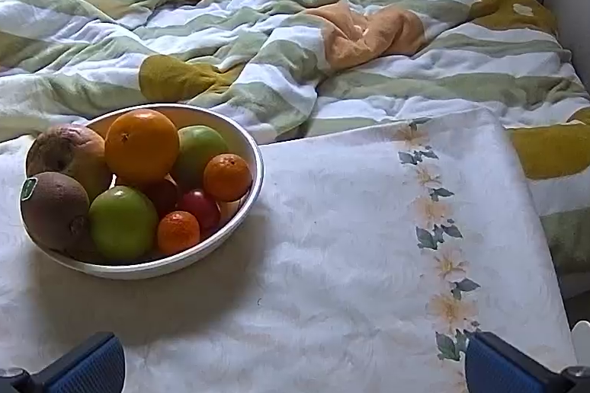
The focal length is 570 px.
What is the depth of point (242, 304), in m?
0.390
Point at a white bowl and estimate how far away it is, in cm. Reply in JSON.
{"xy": [107, 270], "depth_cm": 37.0}
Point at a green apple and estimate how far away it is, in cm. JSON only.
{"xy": [123, 219], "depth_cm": 38.7}
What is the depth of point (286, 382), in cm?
34.7
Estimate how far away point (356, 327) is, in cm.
37.5
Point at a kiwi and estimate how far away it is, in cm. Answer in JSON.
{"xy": [52, 199], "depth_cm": 36.5}
